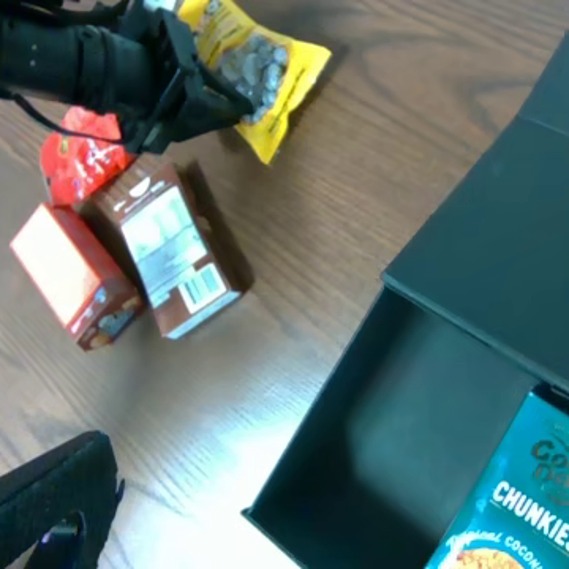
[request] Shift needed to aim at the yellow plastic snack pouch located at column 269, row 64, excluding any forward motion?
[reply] 8.1 centimeters left and 5.9 centimeters up.
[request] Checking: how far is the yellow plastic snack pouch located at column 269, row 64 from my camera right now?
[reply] The depth is 45.4 centimeters.
